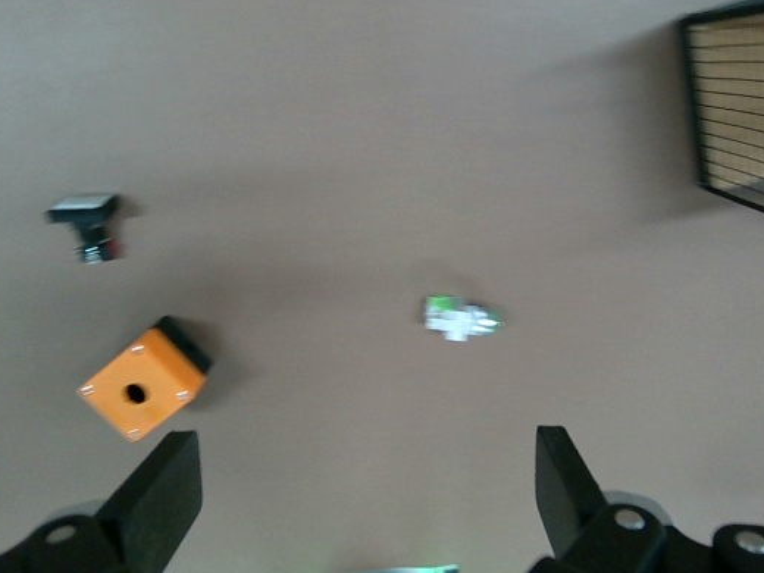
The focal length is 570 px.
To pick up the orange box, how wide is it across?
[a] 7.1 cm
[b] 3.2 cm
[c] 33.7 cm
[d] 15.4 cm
a
